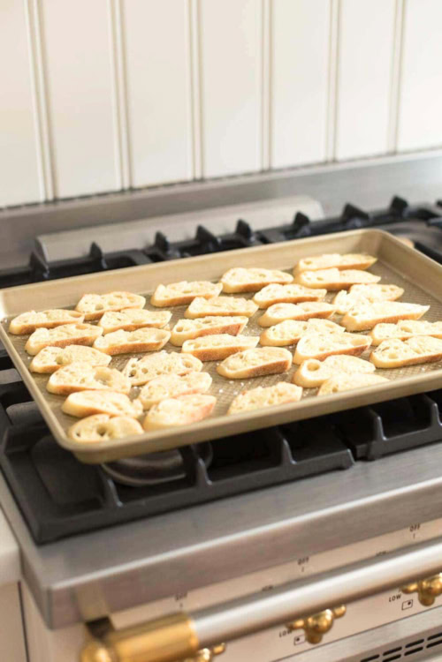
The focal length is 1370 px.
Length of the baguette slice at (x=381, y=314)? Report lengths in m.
The longest side of the baguette slice at (x=381, y=314) is approximately 0.09 m.
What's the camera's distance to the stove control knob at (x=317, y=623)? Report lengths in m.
The range from the camera to the stove control knob at (x=317, y=623) is 1.21 m.
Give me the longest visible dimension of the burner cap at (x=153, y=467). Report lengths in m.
In real life, the burner cap at (x=153, y=467) is about 0.10 m long.
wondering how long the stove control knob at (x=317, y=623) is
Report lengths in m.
The estimated length of the stove control knob at (x=317, y=623) is 0.05 m.
